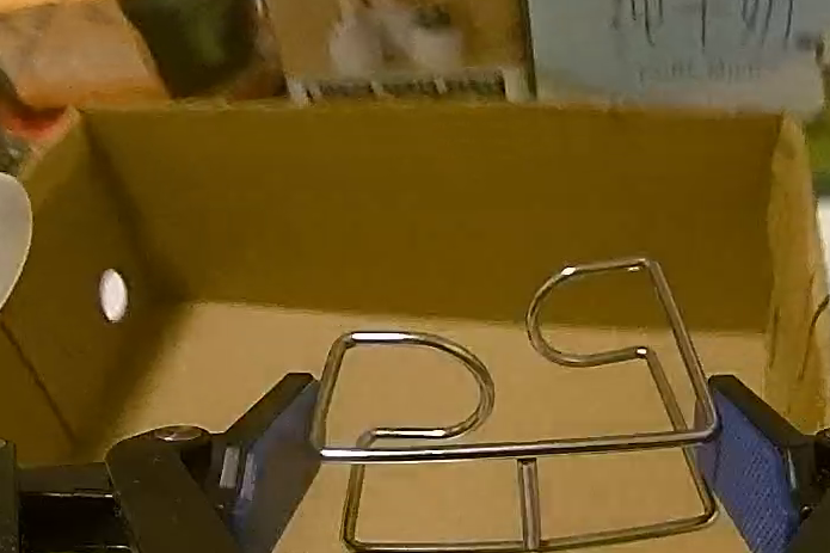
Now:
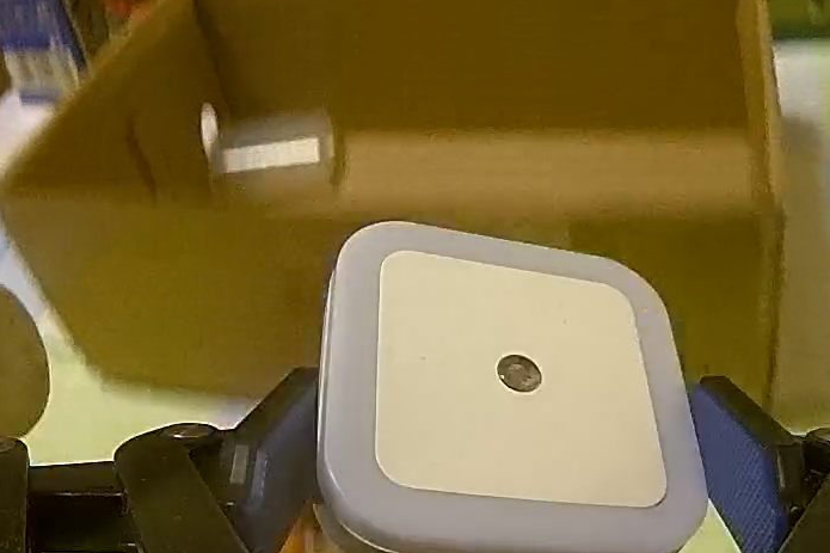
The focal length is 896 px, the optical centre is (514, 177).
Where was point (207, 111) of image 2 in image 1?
[111, 279]
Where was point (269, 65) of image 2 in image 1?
[185, 229]
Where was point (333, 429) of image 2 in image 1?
moved
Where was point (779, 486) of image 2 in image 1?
on the gripper
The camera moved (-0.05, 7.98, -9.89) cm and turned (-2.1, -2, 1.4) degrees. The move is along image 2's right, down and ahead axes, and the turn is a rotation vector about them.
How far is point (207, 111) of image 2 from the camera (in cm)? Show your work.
In image 1: (111, 279)
Lens distortion: too large to triangulate
Estimated depth ≈ 53.4 cm
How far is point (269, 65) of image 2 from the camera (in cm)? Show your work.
In image 1: (185, 229)
Lens distortion: too large to triangulate
Estimated depth ≈ 52.8 cm
